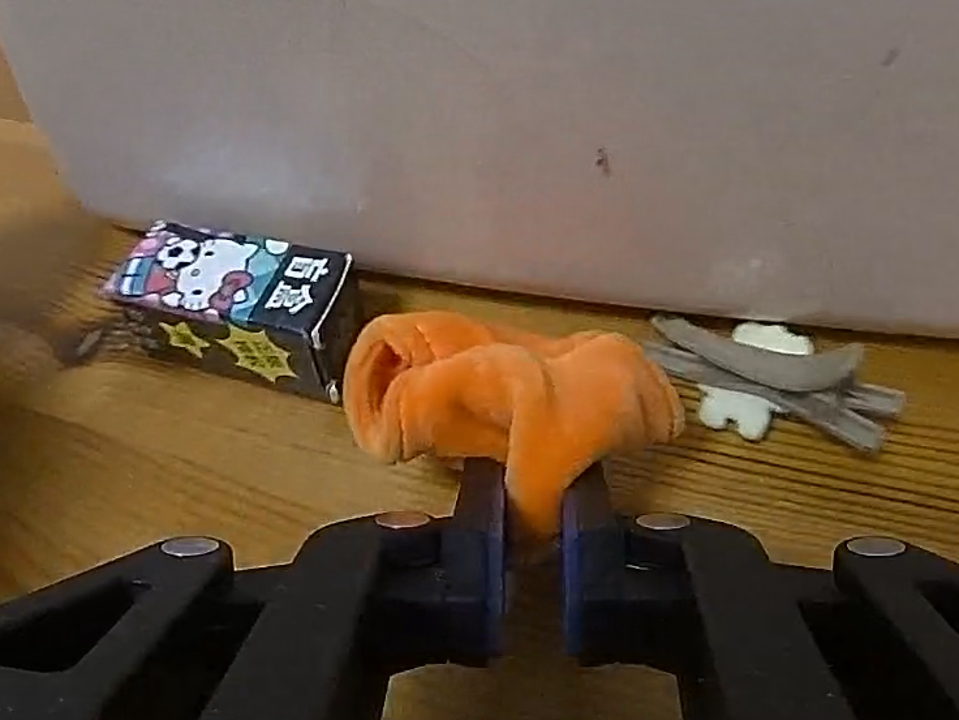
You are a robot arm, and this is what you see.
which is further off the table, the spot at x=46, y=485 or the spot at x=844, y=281 The spot at x=844, y=281.
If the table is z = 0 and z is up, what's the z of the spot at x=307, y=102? Approx. 6.4 centimetres.
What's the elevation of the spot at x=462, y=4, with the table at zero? Approx. 8.8 centimetres.
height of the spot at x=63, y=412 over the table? Approx. 0.0 centimetres.
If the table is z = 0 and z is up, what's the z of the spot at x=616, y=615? Approx. 7.2 centimetres.
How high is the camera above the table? Approx. 16.4 centimetres.
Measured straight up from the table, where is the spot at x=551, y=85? Approx. 7.3 centimetres.
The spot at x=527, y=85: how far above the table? Approx. 7.3 centimetres.
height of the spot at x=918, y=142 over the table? Approx. 6.9 centimetres.
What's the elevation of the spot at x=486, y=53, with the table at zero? Approx. 7.9 centimetres.
